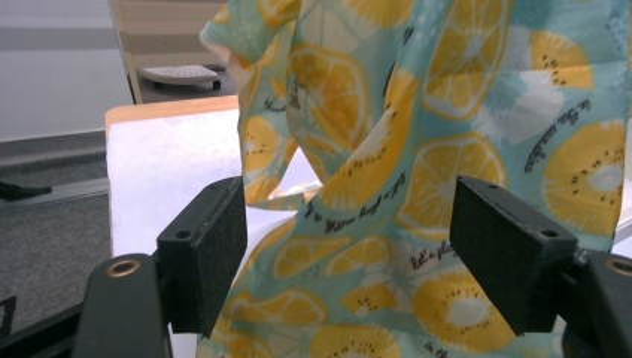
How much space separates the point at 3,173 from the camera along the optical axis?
1205 mm

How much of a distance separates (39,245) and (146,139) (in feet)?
2.855

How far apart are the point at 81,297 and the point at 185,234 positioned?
1036 millimetres

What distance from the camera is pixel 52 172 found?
1.240 metres

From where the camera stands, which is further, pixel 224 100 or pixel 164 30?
pixel 164 30

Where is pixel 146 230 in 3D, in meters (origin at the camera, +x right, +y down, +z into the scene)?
(-0.158, 0.048, 0.301)

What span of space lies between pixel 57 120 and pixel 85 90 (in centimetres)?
16.6

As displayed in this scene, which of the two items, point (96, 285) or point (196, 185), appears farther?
point (196, 185)

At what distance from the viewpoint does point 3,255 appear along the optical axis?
93.6 cm

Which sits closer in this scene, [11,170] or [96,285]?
[96,285]

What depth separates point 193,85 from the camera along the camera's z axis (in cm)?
196.3

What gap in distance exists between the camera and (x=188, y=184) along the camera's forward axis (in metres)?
0.359

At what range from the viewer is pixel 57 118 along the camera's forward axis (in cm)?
126.5

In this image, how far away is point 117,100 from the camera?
1.342 meters

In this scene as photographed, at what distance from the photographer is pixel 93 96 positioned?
4.222ft

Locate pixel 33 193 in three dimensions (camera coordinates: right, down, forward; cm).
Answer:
(-98.7, 4.8, 111.8)

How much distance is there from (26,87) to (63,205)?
45.6 cm
